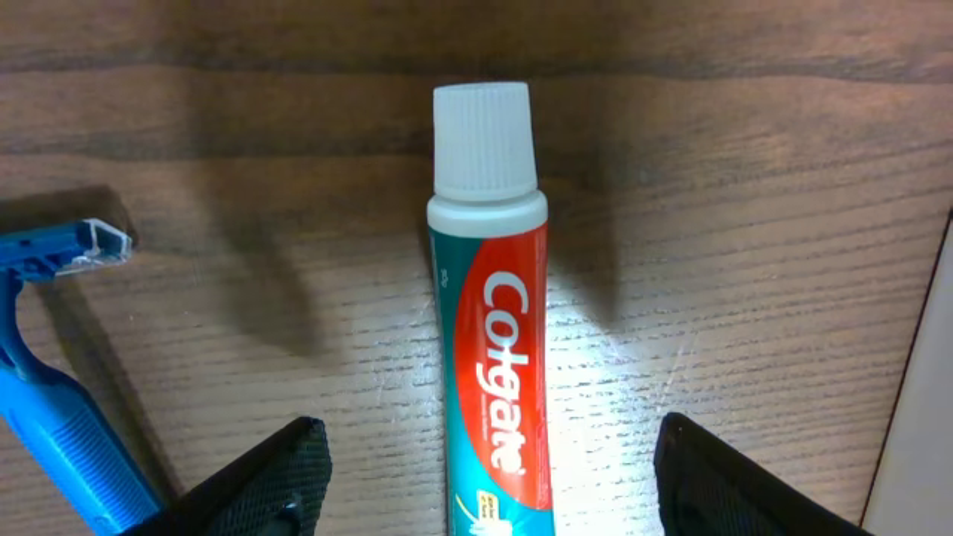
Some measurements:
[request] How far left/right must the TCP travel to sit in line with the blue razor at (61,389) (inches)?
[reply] left: 3.2
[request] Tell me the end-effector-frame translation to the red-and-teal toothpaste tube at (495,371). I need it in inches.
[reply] right: 0.1, then up: 0.6, then forward: 0.1
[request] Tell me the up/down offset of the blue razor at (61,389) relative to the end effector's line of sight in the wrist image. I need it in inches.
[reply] up: 0.4
